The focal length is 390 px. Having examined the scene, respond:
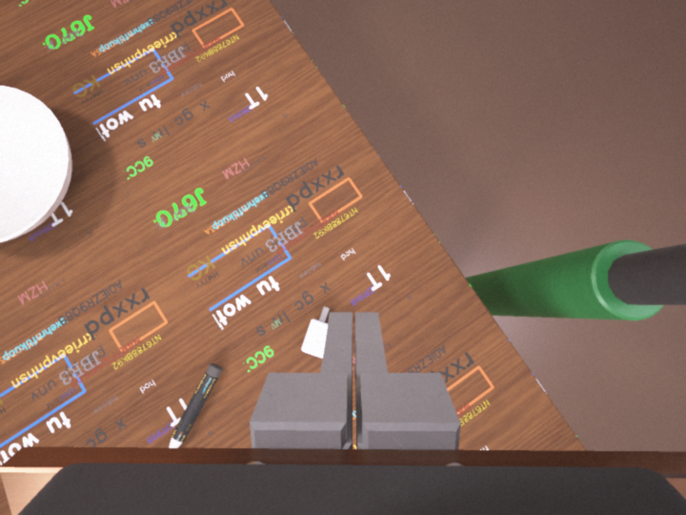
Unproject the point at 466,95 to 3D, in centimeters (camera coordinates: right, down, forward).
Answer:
(46.5, -60.9, 146.9)

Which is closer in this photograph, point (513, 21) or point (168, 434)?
point (168, 434)

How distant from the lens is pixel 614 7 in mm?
1542

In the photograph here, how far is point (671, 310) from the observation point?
1386mm

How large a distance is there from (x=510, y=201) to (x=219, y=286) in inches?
49.55

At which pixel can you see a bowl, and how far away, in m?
(30,163), 0.441 m

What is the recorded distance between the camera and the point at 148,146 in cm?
45.3

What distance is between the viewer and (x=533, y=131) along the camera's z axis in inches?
57.46

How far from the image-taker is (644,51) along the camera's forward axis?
1521mm

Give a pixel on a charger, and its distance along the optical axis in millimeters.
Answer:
(316, 336), 412 millimeters

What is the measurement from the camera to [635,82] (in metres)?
1.501

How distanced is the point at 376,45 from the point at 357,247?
131.4 cm

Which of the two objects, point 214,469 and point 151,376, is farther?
point 151,376

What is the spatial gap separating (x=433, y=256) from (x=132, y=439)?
14.96 inches

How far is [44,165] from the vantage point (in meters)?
0.441

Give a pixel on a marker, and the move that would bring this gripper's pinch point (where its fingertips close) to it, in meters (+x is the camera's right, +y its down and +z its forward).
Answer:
[195, 405], offset (-0.156, 0.124, 0.266)

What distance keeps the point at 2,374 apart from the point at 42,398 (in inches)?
1.98

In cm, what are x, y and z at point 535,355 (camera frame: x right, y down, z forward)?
(66.8, 33.8, 134.8)

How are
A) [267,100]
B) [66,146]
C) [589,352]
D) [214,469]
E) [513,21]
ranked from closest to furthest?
[214,469]
[66,146]
[267,100]
[589,352]
[513,21]

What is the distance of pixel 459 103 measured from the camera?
146.4 cm
